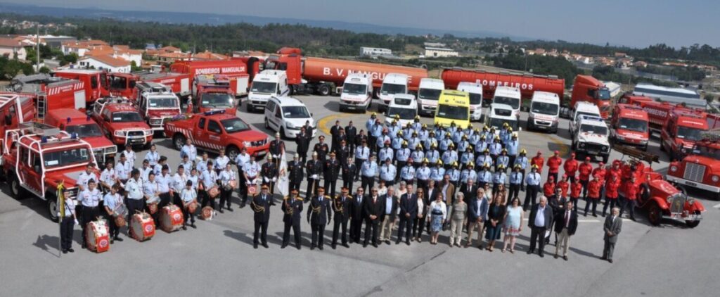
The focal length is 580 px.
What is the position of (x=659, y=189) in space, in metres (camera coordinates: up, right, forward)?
(-1.13, 8.26, 15.91)

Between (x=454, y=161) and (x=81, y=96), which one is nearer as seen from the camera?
(x=454, y=161)

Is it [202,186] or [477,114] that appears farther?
[477,114]

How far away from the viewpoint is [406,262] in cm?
1216

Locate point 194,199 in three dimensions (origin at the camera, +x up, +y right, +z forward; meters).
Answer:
(-1.18, -3.82, 13.34)

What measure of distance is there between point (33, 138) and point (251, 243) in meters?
6.73

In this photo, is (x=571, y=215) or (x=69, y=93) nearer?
(x=571, y=215)

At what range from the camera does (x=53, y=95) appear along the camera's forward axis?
2492 cm

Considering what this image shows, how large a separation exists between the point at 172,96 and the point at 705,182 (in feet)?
66.4

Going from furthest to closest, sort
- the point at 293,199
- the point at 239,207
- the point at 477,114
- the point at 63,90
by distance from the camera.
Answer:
the point at 477,114
the point at 63,90
the point at 239,207
the point at 293,199

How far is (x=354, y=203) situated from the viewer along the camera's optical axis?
489 inches

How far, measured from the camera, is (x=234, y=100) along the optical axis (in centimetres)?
2627

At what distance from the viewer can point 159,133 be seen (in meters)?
23.9

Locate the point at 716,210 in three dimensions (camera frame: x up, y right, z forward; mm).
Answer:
(-1928, 11058, 17906)

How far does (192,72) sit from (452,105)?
17461 millimetres

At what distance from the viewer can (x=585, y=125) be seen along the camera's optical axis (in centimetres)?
2433

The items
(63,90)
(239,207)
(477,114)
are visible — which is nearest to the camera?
(239,207)

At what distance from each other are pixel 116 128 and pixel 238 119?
4.40m

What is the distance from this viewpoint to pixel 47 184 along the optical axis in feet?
45.3

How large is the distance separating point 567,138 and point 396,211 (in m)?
19.1

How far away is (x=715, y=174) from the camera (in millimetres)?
18703

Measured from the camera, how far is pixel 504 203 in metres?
12.9

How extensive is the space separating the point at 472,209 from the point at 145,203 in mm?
7352
